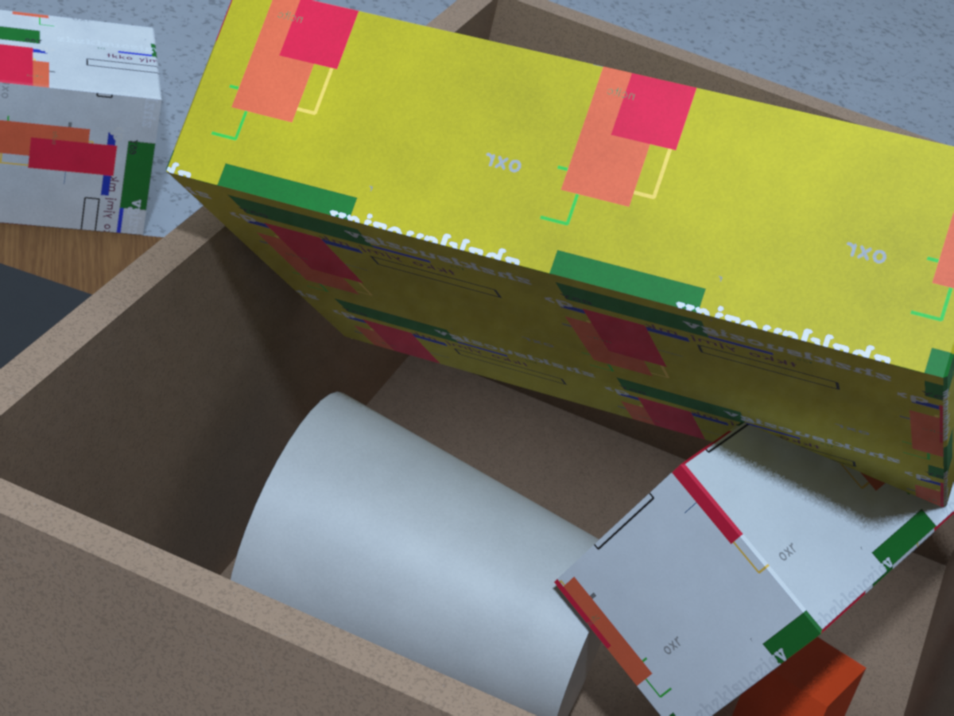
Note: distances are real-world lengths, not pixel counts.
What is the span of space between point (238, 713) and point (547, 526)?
200 mm

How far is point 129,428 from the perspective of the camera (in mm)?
529

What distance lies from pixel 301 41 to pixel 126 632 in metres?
0.16

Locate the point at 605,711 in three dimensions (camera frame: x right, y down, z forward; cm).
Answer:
(4.4, 12.2, 65.3)

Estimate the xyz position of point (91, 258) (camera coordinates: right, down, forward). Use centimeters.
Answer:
(-16.8, -4.3, 82.4)

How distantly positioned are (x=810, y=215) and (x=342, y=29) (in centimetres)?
13.2

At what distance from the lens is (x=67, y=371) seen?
1.554 feet

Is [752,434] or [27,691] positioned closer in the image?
[27,691]

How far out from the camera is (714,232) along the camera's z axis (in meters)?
0.45

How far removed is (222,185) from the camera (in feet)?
1.59

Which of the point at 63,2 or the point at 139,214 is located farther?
the point at 63,2

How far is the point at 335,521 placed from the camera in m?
0.59

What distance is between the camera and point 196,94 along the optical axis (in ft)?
1.62

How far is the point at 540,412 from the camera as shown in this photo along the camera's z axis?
79.6 cm

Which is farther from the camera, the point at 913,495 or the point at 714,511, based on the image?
the point at 913,495

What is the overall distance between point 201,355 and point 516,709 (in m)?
0.20

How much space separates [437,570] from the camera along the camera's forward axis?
586mm

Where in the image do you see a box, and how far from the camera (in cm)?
(739,566), 52.9 cm
